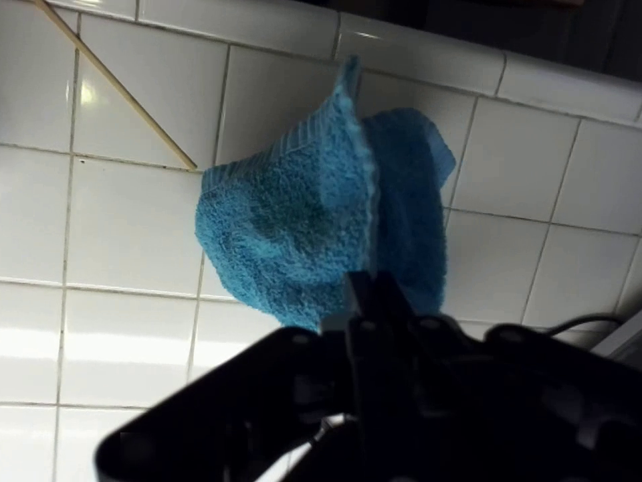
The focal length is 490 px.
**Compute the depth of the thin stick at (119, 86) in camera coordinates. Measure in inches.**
around 14.5 inches

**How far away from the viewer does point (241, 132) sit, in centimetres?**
around 40.5 centimetres

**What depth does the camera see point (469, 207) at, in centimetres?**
around 47.8 centimetres

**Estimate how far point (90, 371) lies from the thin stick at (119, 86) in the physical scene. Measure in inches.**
around 9.7 inches

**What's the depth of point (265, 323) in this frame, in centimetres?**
around 45.3 centimetres

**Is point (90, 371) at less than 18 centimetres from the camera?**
no

